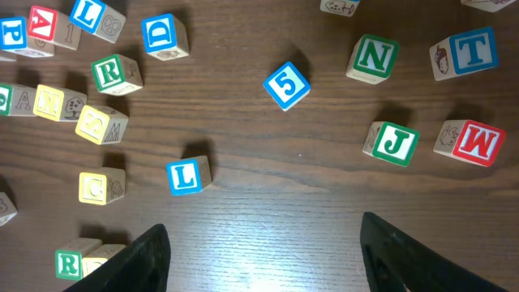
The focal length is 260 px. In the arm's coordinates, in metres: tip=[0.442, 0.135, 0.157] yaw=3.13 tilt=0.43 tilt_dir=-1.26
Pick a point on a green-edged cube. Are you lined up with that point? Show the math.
Green-edged cube: at (116, 72)
Spot straight below the gripper: (281, 177)
Gap right in the picture ≈ -0.151 m
Gap up in the picture ≈ 0.097 m
Picture right, in the arm's axes = (cos(yaw), sin(yaw)) = (cos(3.13), sin(3.13)) = (-1.000, 0.012)
Picture up, in the arm's axes = (-sin(yaw), cos(yaw)) = (-0.012, -1.000)
Move = gap right × picture right + gap up × picture up = -0.151 × (-1.000, 0.012) + 0.097 × (-0.012, -1.000) = (0.150, -0.099) m
Target = tip + move = (0.442, 0.135) + (0.150, -0.099) = (0.592, 0.036) m
Length of the move = √(0.150² + (-0.099)²) = 0.180 m
Lined up (within 0.02 m)? 0.180 ≥ 0.02, so no
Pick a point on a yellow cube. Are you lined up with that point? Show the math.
Yellow cube: at (101, 182)
Spot straight below the gripper: (281, 177)
Gap right in the picture ≈ -0.172 m
Gap up in the picture ≈ -0.006 m
Picture right, in the arm's axes = (cos(yaw), sin(yaw)) = (cos(3.13), sin(3.13)) = (-1.000, 0.012)
Picture up, in the arm's axes = (-sin(yaw), cos(yaw)) = (-0.012, -1.000)
Move = gap right × picture right + gap up × picture up = -0.172 × (-1.000, 0.012) + (-0.006) × (-0.012, -1.000) = (0.172, 0.004) m
Target = tip + move = (0.442, 0.135) + (0.172, 0.004) = (0.614, 0.139) m
Length of the move = √(0.172² + 0.004²) = 0.172 m
Lined up (within 0.02 m)? 0.172 ≥ 0.02, so no
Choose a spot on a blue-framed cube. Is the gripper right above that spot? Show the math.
Blue-framed cube: at (287, 86)
Spot straight below the gripper: (281, 177)
Gap right in the picture ≈ 0.006 m
Gap up in the picture ≈ 0.081 m
Picture right, in the arm's axes = (cos(yaw), sin(yaw)) = (cos(3.13), sin(3.13)) = (-1.000, 0.012)
Picture up, in the arm's axes = (-sin(yaw), cos(yaw)) = (-0.012, -1.000)
Move = gap right × picture right + gap up × picture up = 0.006 × (-1.000, 0.012) + 0.081 × (-0.012, -1.000) = (-0.007, -0.081) m
Target = tip + move = (0.442, 0.135) + (-0.007, -0.081) = (0.435, 0.054) m
Length of the move = √((-0.007)² + (-0.081)²) = 0.081 m
Lined up (within 0.02 m)? 0.081 ≥ 0.02, so no
